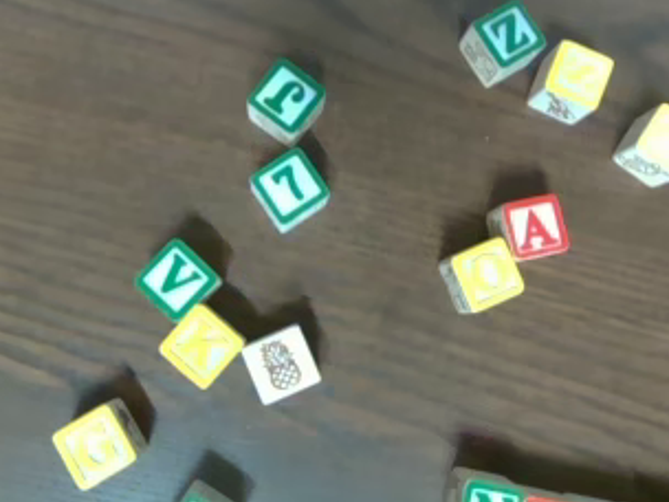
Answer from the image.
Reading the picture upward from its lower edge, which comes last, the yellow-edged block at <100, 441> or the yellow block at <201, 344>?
the yellow block

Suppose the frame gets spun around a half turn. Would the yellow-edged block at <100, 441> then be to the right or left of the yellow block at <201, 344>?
right

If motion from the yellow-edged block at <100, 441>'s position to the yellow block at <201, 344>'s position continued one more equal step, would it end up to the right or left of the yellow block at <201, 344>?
right

